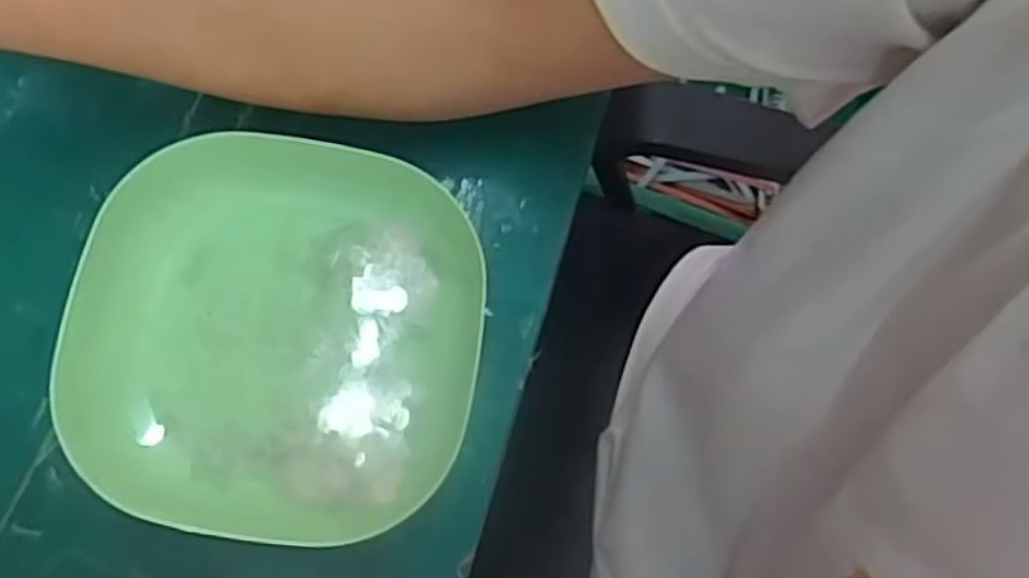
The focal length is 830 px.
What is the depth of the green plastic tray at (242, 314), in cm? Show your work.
Edge pixels: (55, 338), (482, 338)
Actual size ~ 15.5 cm
Apparent size = 482 - 55 = 427 px
Depth = focal length * actual size / apparent size = 830 * 15.5 / 427 = 30.1 cm
